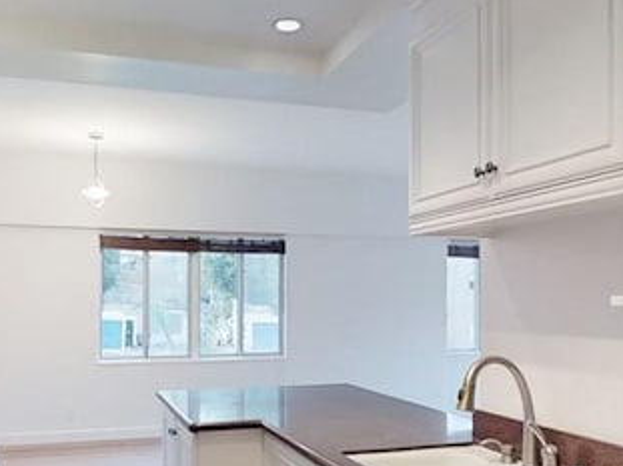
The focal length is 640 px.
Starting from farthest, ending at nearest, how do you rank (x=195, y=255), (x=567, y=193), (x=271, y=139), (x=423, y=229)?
(x=195, y=255)
(x=271, y=139)
(x=423, y=229)
(x=567, y=193)

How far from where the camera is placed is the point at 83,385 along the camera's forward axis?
5866 mm

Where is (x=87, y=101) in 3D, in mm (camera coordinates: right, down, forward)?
(-1486, -865, 4190)

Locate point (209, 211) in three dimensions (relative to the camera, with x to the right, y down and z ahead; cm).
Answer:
(-103, -21, 636)

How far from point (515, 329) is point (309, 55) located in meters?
1.69

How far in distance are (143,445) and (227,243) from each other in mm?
2192

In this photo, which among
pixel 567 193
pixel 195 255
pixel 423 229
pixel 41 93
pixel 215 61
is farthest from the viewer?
pixel 195 255

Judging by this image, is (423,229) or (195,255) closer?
(423,229)

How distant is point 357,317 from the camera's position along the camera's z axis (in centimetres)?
705

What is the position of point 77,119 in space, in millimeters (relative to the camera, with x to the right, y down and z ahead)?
(-1719, -828, 4625)

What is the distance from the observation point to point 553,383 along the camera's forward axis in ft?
6.63

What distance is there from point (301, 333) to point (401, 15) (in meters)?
4.64

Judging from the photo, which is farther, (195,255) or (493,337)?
(195,255)

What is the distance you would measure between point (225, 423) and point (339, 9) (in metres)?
1.77

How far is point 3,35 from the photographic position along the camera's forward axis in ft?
8.95

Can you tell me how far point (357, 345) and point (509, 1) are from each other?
18.1ft

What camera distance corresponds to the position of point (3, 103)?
13.8ft

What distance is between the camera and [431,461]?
6.91ft

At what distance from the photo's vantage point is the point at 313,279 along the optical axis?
271 inches

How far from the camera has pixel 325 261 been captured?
6956mm

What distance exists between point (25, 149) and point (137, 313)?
74.6 inches

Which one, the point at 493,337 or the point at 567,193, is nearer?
the point at 567,193

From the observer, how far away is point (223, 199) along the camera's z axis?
644 cm
